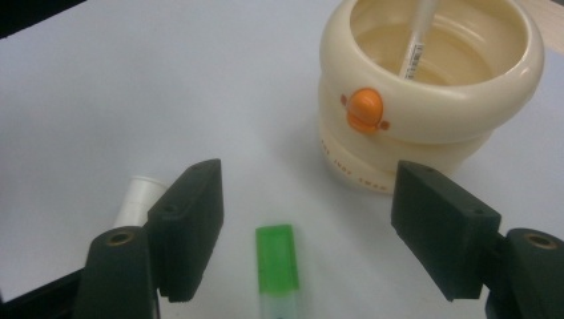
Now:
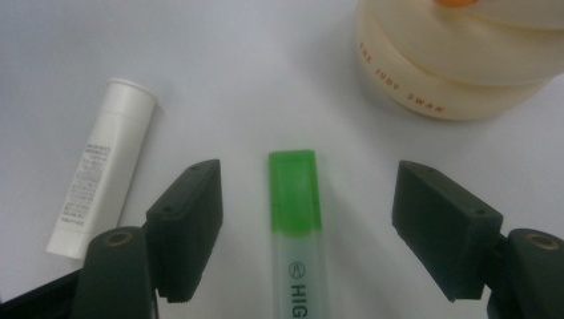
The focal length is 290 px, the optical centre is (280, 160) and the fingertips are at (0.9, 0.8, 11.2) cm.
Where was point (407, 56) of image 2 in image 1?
[351, 153]
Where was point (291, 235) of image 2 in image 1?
[275, 296]
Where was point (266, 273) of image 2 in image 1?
out of view
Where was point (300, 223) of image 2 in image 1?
[281, 284]
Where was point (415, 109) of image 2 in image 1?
[366, 189]
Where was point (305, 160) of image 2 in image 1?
[284, 233]
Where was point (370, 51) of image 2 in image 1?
[328, 146]
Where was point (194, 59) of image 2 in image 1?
[196, 153]
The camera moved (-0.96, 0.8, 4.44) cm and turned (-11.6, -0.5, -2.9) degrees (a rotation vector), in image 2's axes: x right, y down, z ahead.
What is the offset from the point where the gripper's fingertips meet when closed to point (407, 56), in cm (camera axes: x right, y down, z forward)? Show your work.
Match in image 1: (351, 153)
Lens distortion: small
Without the rotation = (351, 153) rotated by (11.6, 0.5, 2.9) degrees = (357, 97)
Shift in x = 357 - 407 = -50 px
Pixels from centre = 357 - 280 = 77 px
Depth = (focal length · move right - pixels from centre · move ahead) / shift = (290 · (-0.96) - 77 · 4.44) / (-50) = (-278.4 - 341.88) / (-50) = -620.28 / (-50) = 12.4 cm
Right of the camera = (x - centre x) · depth / focal length = (407 - 280) · 12.4 / 290 = 5.4 cm
Down from the camera = (y - centre y) · depth / focal length = (56 - 160) · 12.4 / 290 = -4.4 cm
Offset = (right, down, depth) - fingertips = (5.4, -4.4, 12.4) - (0.9, 0.8, 11.2) = (4.5, -5.2, 1.2) cm
Between the fingers? no
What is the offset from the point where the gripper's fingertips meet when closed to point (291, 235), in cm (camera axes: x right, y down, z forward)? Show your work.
Match in image 1: (275, 296)
Lens distortion: small
Without the rotation = (275, 296) rotated by (11.6, 0.5, 2.9) degrees = (273, 229)
Shift in x = 273 - 291 = -18 px
Pixels from centre = 273 - 280 = -7 px
Depth = (focal length · move right - pixels from centre · move ahead) / shift = (290 · (-0.96) - (-7) · 4.44) / (-18) = (-278.4 - (-31.08)) / (-18) = -247.32 / (-18) = 13.7 cm
Right of the camera = (x - centre x) · depth / focal length = (291 - 280) · 13.7 / 290 = 0.5 cm
Down from the camera = (y - centre y) · depth / focal length = (235 - 160) · 13.7 / 290 = 3.5 cm
Offset = (right, down, depth) - fingertips = (0.5, 3.5, 13.7) - (0.9, 0.8, 11.2) = (-0.4, 2.7, 2.5) cm
Between the fingers? no
